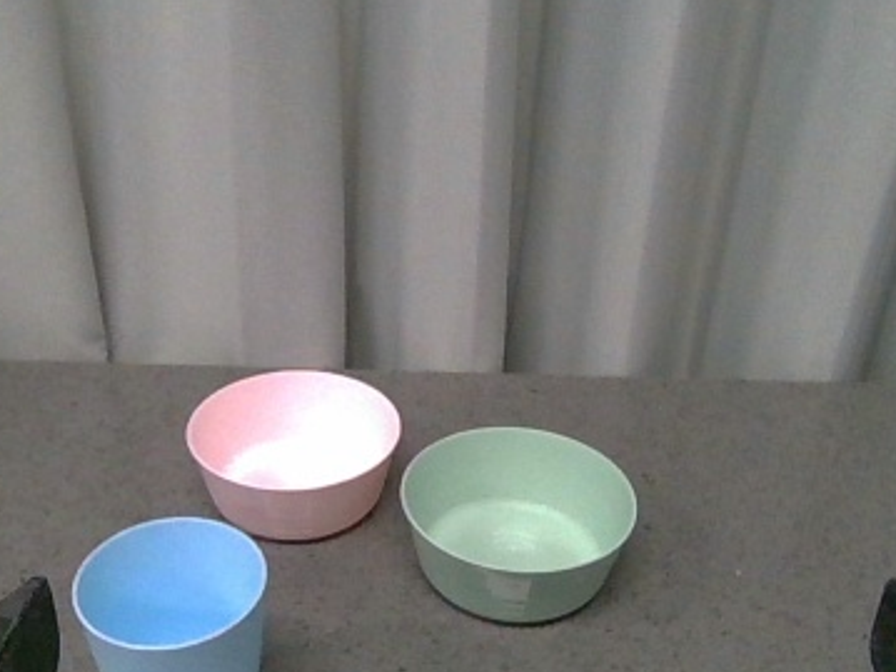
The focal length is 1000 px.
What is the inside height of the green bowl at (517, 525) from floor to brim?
44mm
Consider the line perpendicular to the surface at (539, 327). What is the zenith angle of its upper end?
89°
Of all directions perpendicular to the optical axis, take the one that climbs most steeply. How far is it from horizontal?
63°
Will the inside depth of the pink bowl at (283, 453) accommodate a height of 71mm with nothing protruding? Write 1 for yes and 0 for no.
0
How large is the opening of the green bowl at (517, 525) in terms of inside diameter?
111mm
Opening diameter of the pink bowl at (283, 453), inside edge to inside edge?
116mm
